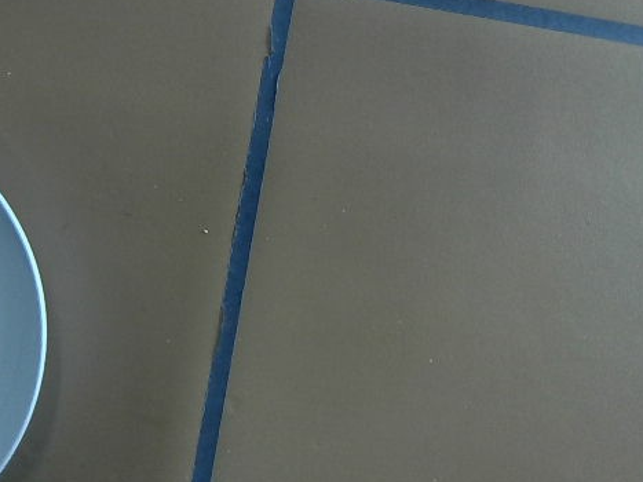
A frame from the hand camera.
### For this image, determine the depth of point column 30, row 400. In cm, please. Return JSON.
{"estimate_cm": 31}

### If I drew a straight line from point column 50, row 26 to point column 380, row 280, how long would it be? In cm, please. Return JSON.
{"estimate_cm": 22}

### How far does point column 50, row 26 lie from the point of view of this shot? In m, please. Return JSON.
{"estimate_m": 0.32}

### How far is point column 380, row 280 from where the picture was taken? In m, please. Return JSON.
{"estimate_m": 0.34}

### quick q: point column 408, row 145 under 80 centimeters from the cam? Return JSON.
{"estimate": true}

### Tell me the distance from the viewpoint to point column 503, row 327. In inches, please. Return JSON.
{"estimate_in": 14}

